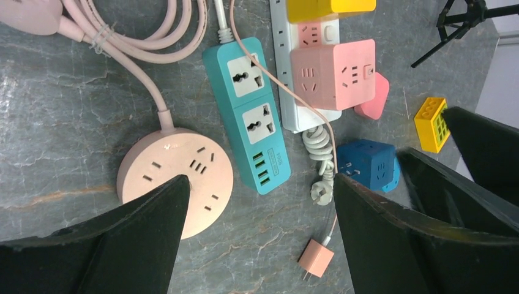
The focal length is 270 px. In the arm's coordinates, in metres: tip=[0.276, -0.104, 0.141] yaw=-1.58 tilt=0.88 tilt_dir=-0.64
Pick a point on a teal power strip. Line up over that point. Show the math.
Teal power strip: pixel (240, 84)
Going straight down, the gripper lands at: (192, 149)
Offset right in the picture ≈ 0.048 m
Offset up in the picture ≈ 0.056 m
Picture right, in the arm's axes = (cos(yaw), sin(yaw)) = (cos(-1.58), sin(-1.58)) = (-0.009, -1.000)
Picture up, in the arm's axes = (-sin(yaw), cos(yaw)) = (1.000, -0.009)
Move = offset right · picture right + offset up · picture up = 0.048 · (-0.009, -1.000) + 0.056 · (1.000, -0.009) = (0.056, -0.049) m
Goal = tip + move = (0.276, -0.104) + (0.056, -0.049) = (0.332, -0.153) m
Length of the move = √(0.056² + (-0.049)²) = 0.074 m
Already lined up (within 0.02 m)? 0.074 ≥ 0.02, so no
